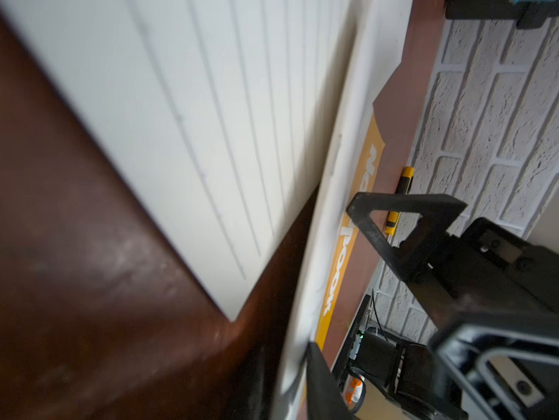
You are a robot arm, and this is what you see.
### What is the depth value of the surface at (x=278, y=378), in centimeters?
8.4 centimeters.

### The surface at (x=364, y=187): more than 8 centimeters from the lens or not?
Yep.

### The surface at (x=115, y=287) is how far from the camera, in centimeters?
4.1 centimeters.

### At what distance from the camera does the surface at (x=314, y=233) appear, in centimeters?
8.4 centimeters.

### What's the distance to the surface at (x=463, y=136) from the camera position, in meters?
0.466 meters.

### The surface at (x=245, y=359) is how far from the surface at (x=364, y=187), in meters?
0.140 meters.

